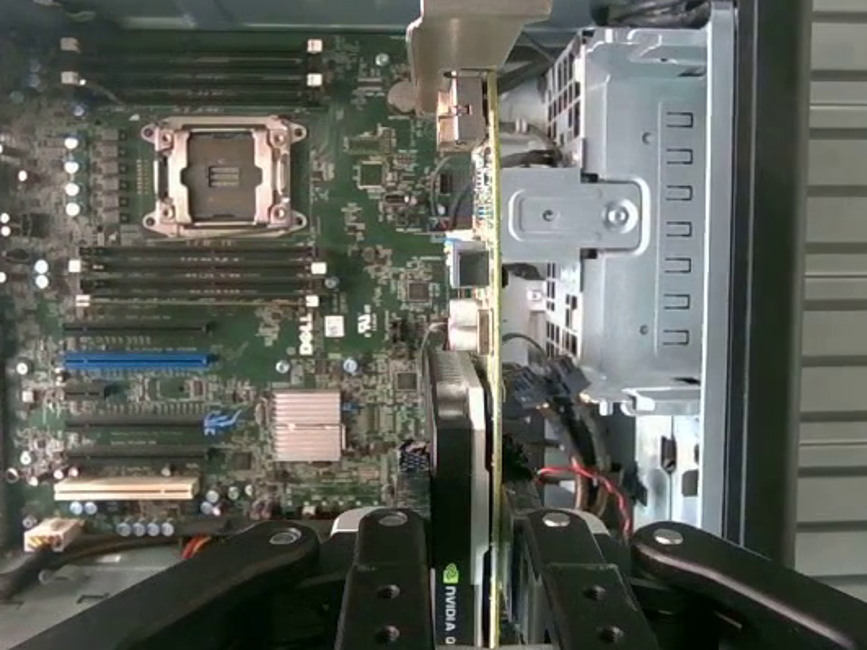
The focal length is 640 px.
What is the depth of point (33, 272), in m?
0.402
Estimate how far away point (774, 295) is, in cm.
26.8
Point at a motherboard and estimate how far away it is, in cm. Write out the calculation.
Pixel: (211, 219)
Opposite edges: (205, 35), (205, 517)
Apparent size = 517 - 35 = 482 px
Physical size ~ 30.4 cm
Distance = focal length * physical size / apparent size = 640 * 30.4 / 482 = 40.4 cm
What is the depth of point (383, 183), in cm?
40.8
